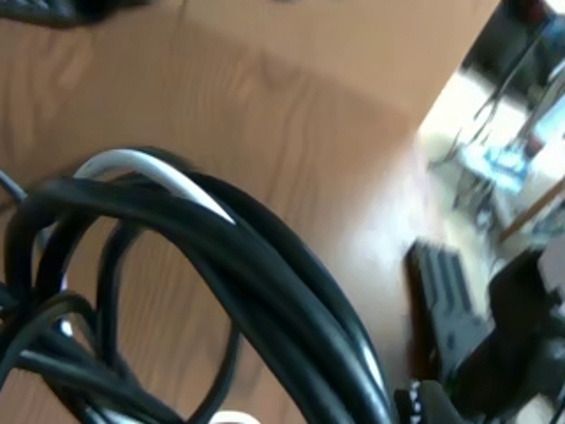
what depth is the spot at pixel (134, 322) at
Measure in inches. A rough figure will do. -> Approx. 18 inches
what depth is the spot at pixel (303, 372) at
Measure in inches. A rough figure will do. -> Approx. 3 inches
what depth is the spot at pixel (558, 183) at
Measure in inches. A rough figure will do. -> Approx. 83 inches
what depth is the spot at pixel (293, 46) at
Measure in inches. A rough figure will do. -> Approx. 35 inches
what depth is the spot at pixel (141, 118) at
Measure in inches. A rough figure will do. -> Approx. 25 inches
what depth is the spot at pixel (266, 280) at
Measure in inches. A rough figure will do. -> Approx. 3 inches
